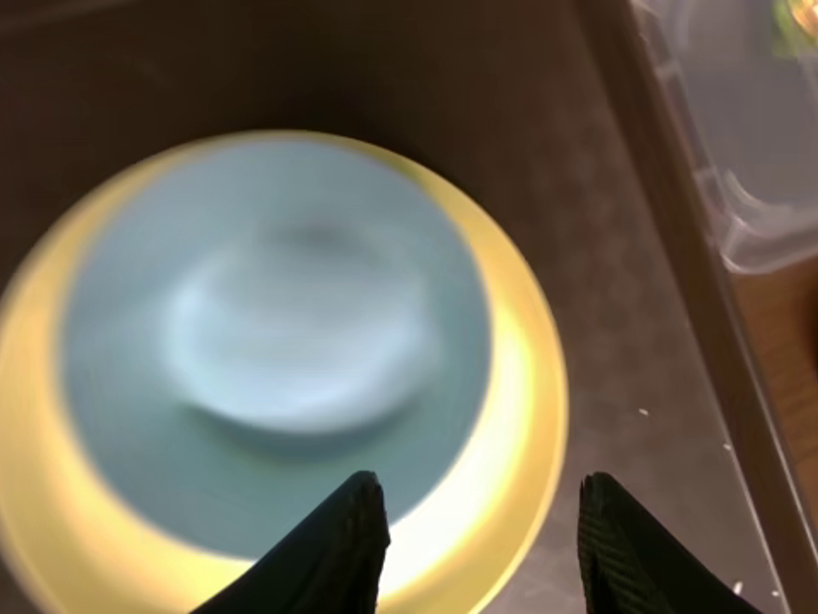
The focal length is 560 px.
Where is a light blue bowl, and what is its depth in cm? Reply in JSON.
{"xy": [275, 333], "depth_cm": 19.8}
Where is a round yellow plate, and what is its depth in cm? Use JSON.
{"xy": [92, 561], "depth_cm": 18.3}
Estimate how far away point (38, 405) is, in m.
0.182
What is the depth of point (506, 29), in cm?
22.2
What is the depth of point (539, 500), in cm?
19.7
